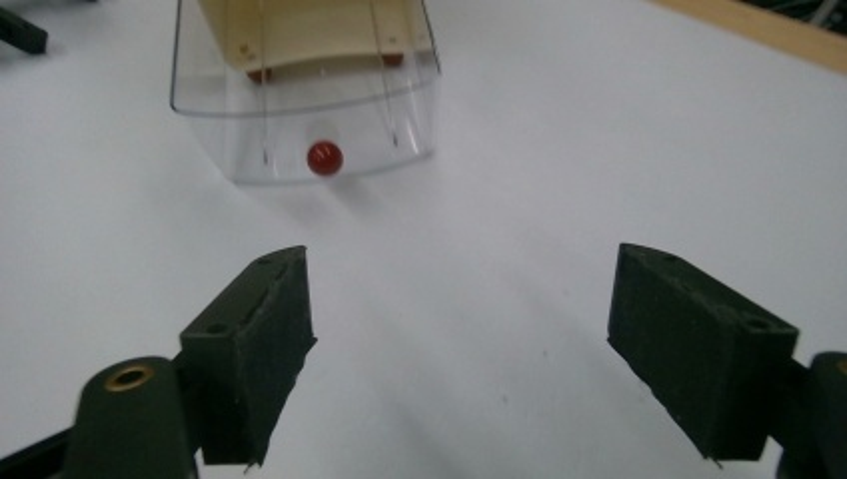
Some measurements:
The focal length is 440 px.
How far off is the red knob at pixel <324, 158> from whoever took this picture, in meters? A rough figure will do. Looks like 0.24 meters.
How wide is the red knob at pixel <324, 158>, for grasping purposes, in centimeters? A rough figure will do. roughly 2 centimeters
